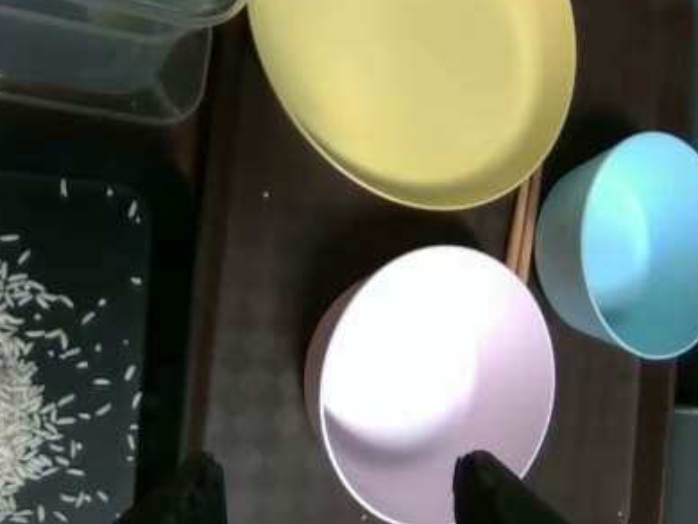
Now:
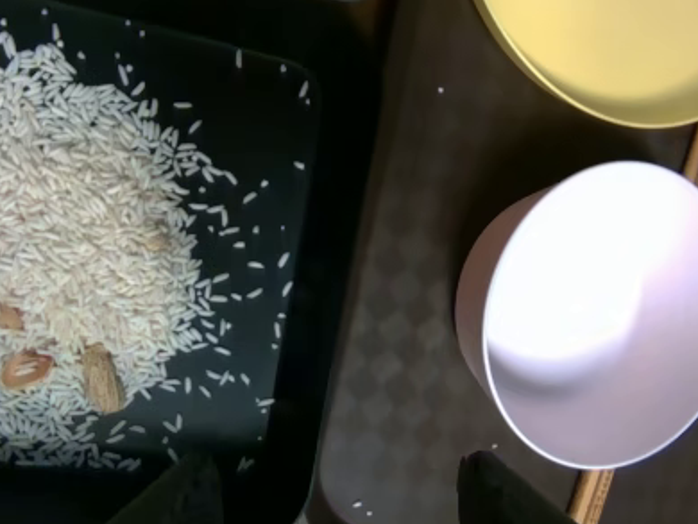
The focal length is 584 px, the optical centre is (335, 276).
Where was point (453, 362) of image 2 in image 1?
[311, 444]
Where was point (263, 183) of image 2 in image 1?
[101, 302]
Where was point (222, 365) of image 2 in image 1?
[76, 486]
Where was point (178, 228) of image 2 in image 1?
[15, 357]
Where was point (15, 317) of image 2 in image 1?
out of view
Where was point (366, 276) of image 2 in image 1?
[214, 376]
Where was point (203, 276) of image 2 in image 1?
[46, 401]
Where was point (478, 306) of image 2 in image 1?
[317, 395]
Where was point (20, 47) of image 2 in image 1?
out of view
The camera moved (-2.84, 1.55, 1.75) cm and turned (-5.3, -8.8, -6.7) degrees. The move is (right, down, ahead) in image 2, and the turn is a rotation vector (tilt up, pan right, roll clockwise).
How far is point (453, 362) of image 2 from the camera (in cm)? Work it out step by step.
Same point in image 1: (311, 444)
Lens distortion: small
Without the rotation = (311, 444) rotated by (5.3, 8.8, 6.7) degrees = (384, 389)
Parallax in x = 384 - 453 = -69 px
Pixels from centre = 384 - 335 = 49 px
Depth = (focal length · move right - pixels from centre · move ahead) / parallax = (584 · (-2.84) - 49 · 1.75) / (-69) = (-1658.56 - 85.75) / (-69) = -1744.31 / (-69) = 25.3 cm
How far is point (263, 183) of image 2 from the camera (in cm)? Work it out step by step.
Same point in image 1: (101, 302)
Lens distortion: small
Without the rotation = (101, 302) rotated by (5.3, 8.8, 6.7) degrees = (201, 227)
Parallax in x = 201 - 263 = -62 px
Pixels from centre = 201 - 335 = -134 px
Depth = (focal length · move right - pixels from centre · move ahead) / parallax = (584 · (-2.84) - (-134) · 1.75) / (-62) = (-1658.56 - (-234.5)) / (-62) = -1424.06 / (-62) = 23.0 cm
